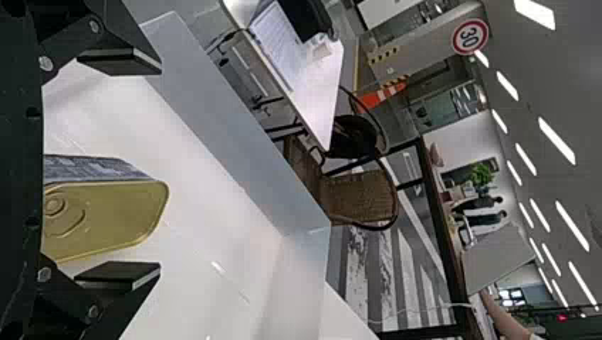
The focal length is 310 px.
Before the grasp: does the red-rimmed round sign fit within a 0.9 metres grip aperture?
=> yes
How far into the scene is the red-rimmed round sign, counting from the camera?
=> 3.98 metres
